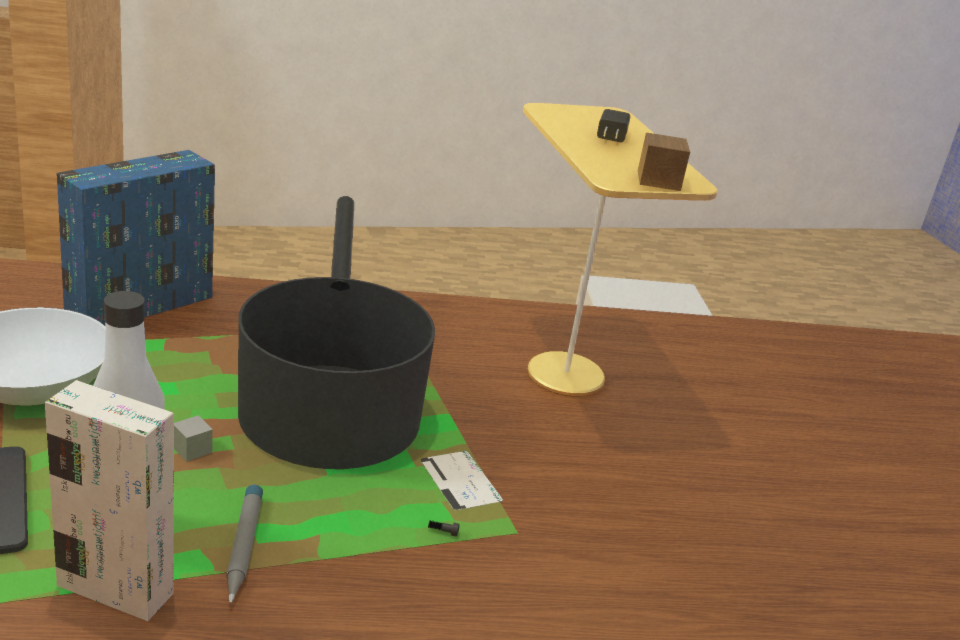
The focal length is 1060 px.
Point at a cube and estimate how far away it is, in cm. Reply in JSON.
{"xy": [193, 438], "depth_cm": 102.3}
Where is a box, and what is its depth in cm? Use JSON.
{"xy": [112, 497], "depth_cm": 79.8}
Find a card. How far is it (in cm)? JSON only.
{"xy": [461, 480], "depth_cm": 106.4}
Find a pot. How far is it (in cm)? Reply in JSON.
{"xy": [335, 340], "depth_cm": 120.0}
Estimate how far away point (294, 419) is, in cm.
102.5
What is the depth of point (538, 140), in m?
3.814
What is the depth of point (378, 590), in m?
0.912
